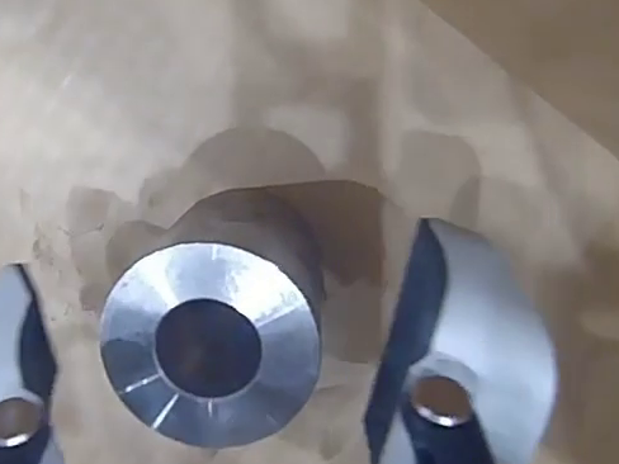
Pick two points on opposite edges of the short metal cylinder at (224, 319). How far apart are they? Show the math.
True size ~ 3.5 cm
Endpoints: (102, 319), (320, 319)
Size in the image = 320 - 102 = 218 px
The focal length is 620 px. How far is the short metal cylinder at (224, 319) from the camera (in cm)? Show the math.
Depth = focal length * true size / size in the image = 620 * 3.5 / 218 = 10.0 cm
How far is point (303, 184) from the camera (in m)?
0.15
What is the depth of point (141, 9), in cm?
14.0
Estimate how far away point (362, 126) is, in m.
0.14
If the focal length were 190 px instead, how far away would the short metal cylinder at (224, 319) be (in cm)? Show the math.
Depth = focal length * true size / size in the image = 190 * 3.5 / 218 = 3.1 cm
